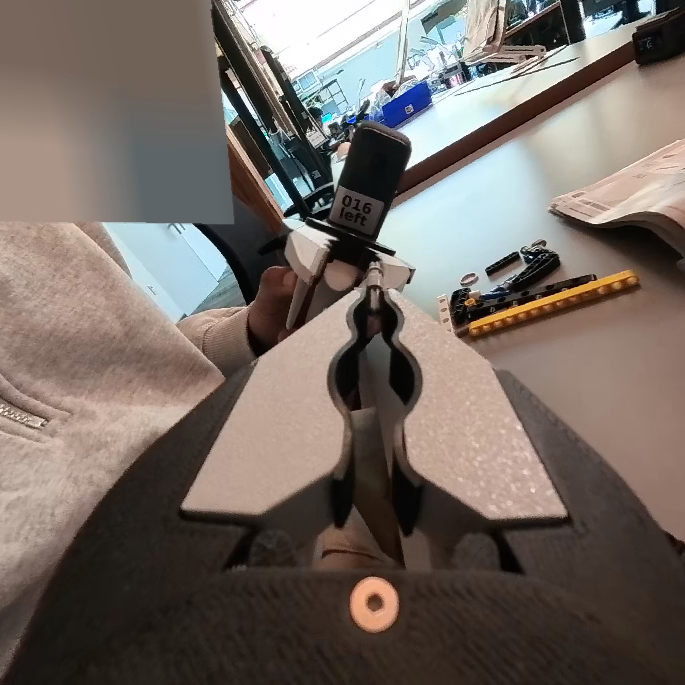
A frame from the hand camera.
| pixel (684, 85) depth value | 430mm. |
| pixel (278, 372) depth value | 95mm. |
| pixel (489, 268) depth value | 326mm. |
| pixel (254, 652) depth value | 48mm. |
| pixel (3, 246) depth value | 229mm. |
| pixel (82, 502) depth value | 175mm. |
